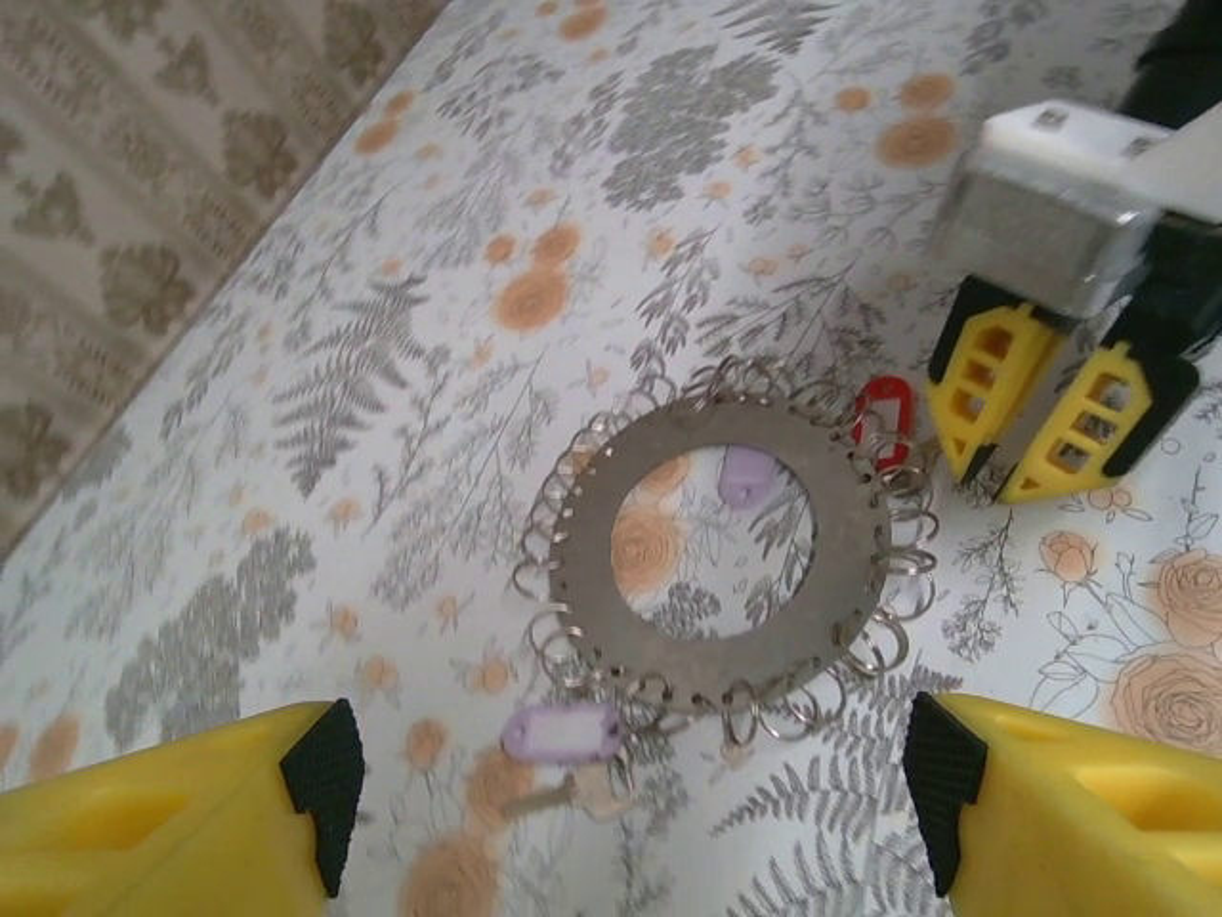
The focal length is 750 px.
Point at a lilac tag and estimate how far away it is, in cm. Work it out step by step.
Location: (560, 732)
Edge pixels: (560, 704), (562, 767)
Size in pixels = sqrt((562 - 560)^2 + (767 - 704)^2) = 63 px
Physical size: about 2.3 cm
Depth = focal length * physical size / size in pixels = 750 * 2.3 / 63 = 27.4 cm
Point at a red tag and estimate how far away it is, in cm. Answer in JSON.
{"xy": [883, 413], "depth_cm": 31.0}
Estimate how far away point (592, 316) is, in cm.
39.8
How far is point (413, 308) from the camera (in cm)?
45.2
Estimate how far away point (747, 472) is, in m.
0.32
